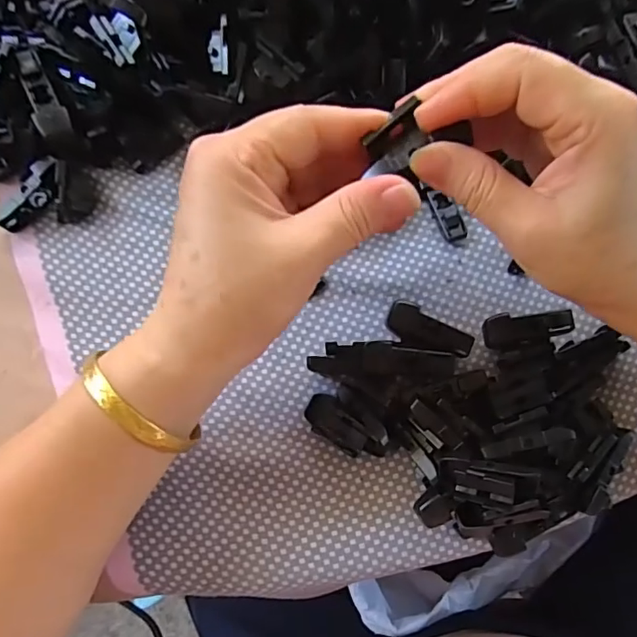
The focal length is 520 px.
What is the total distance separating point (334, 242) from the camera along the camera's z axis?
20.3 centimetres

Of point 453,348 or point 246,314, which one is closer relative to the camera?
point 246,314

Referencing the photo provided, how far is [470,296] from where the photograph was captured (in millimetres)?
286

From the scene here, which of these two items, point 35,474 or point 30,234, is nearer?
point 35,474

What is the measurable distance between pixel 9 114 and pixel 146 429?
20.2cm

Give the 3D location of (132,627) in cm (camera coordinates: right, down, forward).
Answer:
(-36.5, 61.4, 99.9)

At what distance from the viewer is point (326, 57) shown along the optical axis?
30.0 cm

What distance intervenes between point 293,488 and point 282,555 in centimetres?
3.5

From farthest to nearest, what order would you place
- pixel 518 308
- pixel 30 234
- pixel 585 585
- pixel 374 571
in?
pixel 585 585, pixel 30 234, pixel 518 308, pixel 374 571

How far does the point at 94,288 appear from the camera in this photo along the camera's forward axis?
31.2 cm

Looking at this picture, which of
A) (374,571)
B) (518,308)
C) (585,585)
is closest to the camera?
(374,571)

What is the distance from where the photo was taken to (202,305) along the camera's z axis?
19.8cm

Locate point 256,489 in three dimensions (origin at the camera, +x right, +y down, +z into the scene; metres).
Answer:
(-0.032, 0.091, 0.268)

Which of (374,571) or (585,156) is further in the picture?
(374,571)

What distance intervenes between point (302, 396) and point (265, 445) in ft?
0.106

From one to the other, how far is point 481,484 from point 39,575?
192mm

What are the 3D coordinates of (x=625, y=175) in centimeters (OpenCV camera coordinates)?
(11.0, -5.0, 18.0)

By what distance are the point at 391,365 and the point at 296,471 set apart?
7.6 centimetres

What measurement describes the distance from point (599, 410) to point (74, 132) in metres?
0.309

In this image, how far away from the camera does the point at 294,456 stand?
0.271 meters

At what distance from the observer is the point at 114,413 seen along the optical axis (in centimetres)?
21.1

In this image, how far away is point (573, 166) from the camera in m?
0.184

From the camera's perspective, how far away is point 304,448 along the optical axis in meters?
0.273
